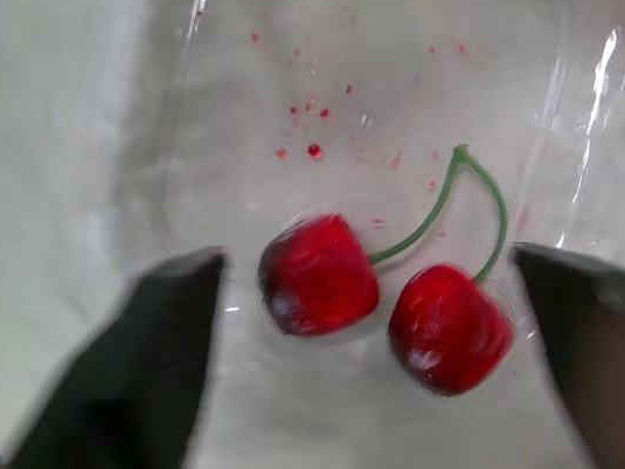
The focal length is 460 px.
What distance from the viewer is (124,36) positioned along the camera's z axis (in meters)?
0.130

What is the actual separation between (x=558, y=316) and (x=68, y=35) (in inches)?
5.66

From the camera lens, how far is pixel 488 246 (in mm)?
136

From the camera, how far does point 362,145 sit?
134 mm

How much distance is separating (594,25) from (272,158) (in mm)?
100

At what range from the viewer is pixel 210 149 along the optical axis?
0.135 metres

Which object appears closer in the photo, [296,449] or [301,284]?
[301,284]

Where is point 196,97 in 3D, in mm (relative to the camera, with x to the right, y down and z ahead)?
(-34, -40, 132)

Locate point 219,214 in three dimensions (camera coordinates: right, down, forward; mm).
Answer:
(-28, -6, 138)

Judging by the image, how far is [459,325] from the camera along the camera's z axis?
0.399 feet

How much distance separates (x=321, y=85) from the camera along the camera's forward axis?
0.430ft

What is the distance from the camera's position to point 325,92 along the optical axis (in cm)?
13.1

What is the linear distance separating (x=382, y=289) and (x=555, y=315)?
0.060 m

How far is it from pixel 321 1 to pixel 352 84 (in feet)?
0.080

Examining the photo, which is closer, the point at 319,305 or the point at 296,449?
the point at 319,305

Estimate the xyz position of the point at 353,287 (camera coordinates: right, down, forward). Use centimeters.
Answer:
(1.0, 1.3, 11.5)

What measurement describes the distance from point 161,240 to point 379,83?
0.079 metres

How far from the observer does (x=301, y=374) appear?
0.145 metres

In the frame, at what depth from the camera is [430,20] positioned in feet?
0.417

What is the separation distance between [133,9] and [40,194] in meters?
0.061
